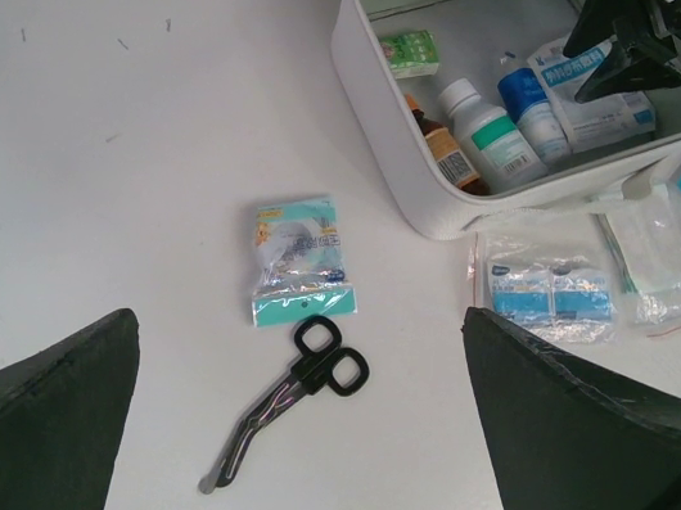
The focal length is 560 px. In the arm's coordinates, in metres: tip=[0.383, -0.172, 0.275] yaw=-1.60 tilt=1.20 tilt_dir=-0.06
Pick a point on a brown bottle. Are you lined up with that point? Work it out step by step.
Brown bottle: at (454, 163)
Spot straight below the gripper: (275, 394)
Offset right in the image ~ 0.127 m
Offset up in the image ~ 0.163 m
Image right, in the arm's axes = (cos(yaw), sin(yaw)) = (cos(-1.60), sin(-1.60)) = (-0.029, -1.000)
Image up, in the arm's axes = (-sin(yaw), cos(yaw)) = (1.000, -0.029)
Move = offset right * image right + offset up * image up = 0.127 * (-0.029, -1.000) + 0.163 * (1.000, -0.029) = (0.159, -0.132) m
Goal = tip + move = (0.383, -0.172) + (0.159, -0.132) = (0.542, -0.304) m
Length of the move = sqrt(0.159**2 + (-0.132)**2) = 0.207 m
Lined up (within 0.02 m)? 0.207 >= 0.02, so no
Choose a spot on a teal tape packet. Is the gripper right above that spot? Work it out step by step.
Teal tape packet: at (302, 290)
Spot straight below the gripper: (275, 394)
Offset right in the image ~ 0.019 m
Offset up in the image ~ 0.074 m
Image right, in the arm's axes = (cos(yaw), sin(yaw)) = (cos(-1.60), sin(-1.60)) = (-0.029, -1.000)
Image up, in the arm's axes = (-sin(yaw), cos(yaw)) = (1.000, -0.029)
Move = offset right * image right + offset up * image up = 0.019 * (-0.029, -1.000) + 0.074 * (1.000, -0.029) = (0.073, -0.021) m
Goal = tip + move = (0.383, -0.172) + (0.073, -0.021) = (0.456, -0.193) m
Length of the move = sqrt(0.073**2 + (-0.021)**2) = 0.076 m
Lined up (within 0.02 m)? 0.076 >= 0.02, so no
